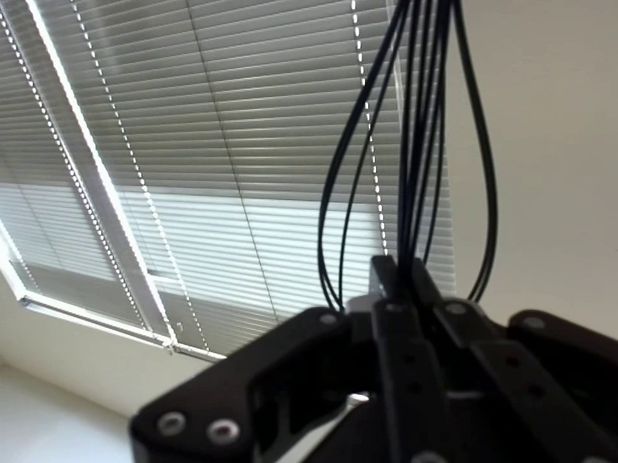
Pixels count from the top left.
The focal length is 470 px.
(1) What distance separates the point at (285, 20) from the camera, in mm?
Solution: 872 millimetres
(2) I'd like to know the distance between the point at (463, 265) and the point at (374, 328). Give it in mm.
Solution: 888 millimetres
(3) Which is further off, the point at (559, 60) or the point at (463, 265)?
Solution: The point at (463, 265)
(4) Guess how far the point at (470, 45) is from the lens. Give it in mm.
Solution: 733 millimetres
(5) Any idea how far the point at (201, 438) is from the point at (559, 60), in mm?
Solution: 771 millimetres
(6) How far is the point at (201, 438) from where the picture was taken, in mm?
Solution: 85 millimetres
(7) What's the distance between the point at (453, 424) and the point at (470, 45), in mm?
Solution: 765 millimetres
